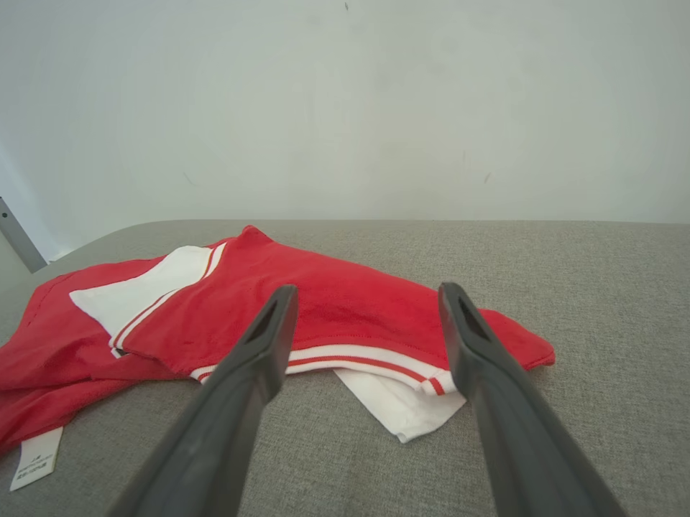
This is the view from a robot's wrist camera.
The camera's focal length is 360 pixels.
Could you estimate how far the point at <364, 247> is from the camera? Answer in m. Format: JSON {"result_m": 0.358}
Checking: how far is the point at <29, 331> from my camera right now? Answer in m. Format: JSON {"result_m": 0.298}
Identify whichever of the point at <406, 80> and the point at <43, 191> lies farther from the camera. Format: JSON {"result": "point at <43, 191>"}
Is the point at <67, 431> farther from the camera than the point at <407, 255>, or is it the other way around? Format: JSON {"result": "point at <407, 255>"}
